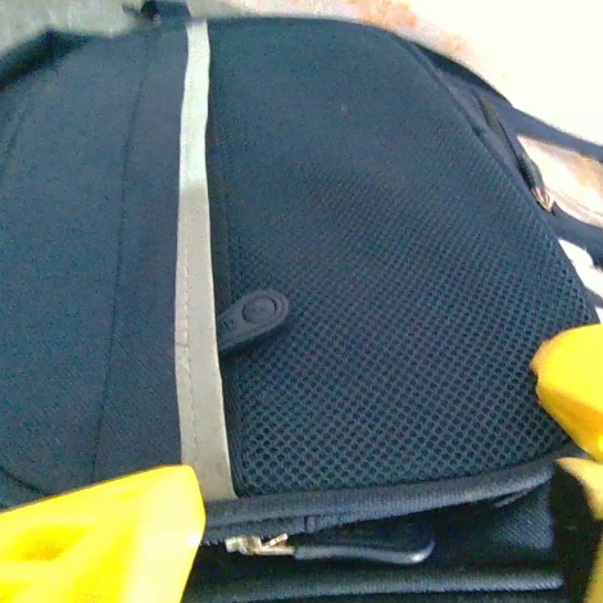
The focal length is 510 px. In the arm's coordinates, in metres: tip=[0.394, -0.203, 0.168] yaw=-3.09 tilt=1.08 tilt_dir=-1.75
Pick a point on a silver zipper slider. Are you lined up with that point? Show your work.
Silver zipper slider: pixel (248, 544)
Going straight down, the gripper lands at: (356, 497)
Error right in the image: about -0.018 m
Error up in the image: about -0.008 m
Image right, in the arm's axes = (cos(yaw), sin(yaw)) = (cos(-3.09), sin(-3.09)) = (-0.999, -0.052)
Image up, in the arm's axes = (-sin(yaw), cos(yaw)) = (0.052, -0.999)
Move = error right * image right + error up * image up = -0.018 * (-0.999, -0.052) + (-0.008) * (0.052, -0.999) = (0.018, 0.009) m
Goal = tip + move = (0.394, -0.203) + (0.018, 0.009) = (0.412, -0.194) m
Distance to move = sqrt(0.018^2 + 0.009^2) = 0.02012 m
Lined up (within 0.02 m)? 0.02012 >= 0.02, so no
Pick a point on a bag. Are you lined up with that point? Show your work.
Bag: pixel (276, 254)
Going straight down, the gripper lands at: (356, 497)
Error right in the image: about -0.020 m
Error up in the image: about 0.065 m
Image right, in the arm's axes = (cos(yaw), sin(yaw)) = (cos(-3.09), sin(-3.09)) = (-0.999, -0.052)
Image up, in the arm's axes = (-sin(yaw), cos(yaw)) = (0.052, -0.999)
Move = error right * image right + error up * image up = -0.020 * (-0.999, -0.052) + 0.065 * (0.052, -0.999) = (0.023, -0.064) m
Goal = tip + move = (0.394, -0.203) + (0.023, -0.064) = (0.417, -0.267) m
Distance to move = sqrt(0.023^2 + (-0.064)^2) = 0.068 m
Lined up (within 0.02 m)? 0.068 >= 0.02, so no
